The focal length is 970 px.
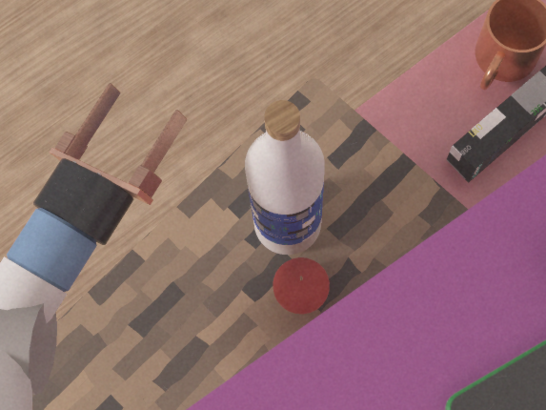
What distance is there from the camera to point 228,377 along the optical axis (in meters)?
1.05

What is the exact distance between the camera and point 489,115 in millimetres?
1085

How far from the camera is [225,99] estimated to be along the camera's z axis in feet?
6.16

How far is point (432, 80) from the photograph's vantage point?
1.15 meters

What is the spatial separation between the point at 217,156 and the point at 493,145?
844 millimetres

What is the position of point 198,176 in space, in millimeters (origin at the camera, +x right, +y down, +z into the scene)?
(-139, -53, 1831)

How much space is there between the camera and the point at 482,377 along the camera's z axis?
0.54 m

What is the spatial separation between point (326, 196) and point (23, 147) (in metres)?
0.93

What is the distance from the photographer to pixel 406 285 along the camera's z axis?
0.56m

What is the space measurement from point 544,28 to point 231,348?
0.51 metres

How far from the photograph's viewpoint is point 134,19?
1937 mm

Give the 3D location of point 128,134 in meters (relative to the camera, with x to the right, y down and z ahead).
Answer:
(-0.275, -0.133, 1.861)

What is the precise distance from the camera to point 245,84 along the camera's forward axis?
6.190 feet

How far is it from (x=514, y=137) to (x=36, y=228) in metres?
0.54

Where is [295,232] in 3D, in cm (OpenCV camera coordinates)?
(2.4, 2.8, 100.9)

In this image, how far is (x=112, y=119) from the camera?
187.2 centimetres
